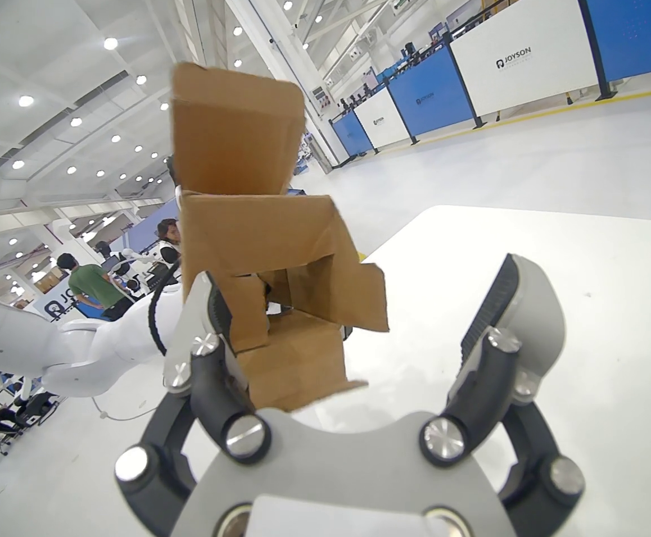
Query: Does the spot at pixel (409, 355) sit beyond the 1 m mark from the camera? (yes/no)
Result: No
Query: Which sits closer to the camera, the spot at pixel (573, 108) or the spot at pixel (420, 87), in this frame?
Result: The spot at pixel (573, 108)
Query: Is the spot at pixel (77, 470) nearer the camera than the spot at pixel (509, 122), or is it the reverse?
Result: The spot at pixel (77, 470)
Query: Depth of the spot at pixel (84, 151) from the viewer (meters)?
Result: About 5.18 m
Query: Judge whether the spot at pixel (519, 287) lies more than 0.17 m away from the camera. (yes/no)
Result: No
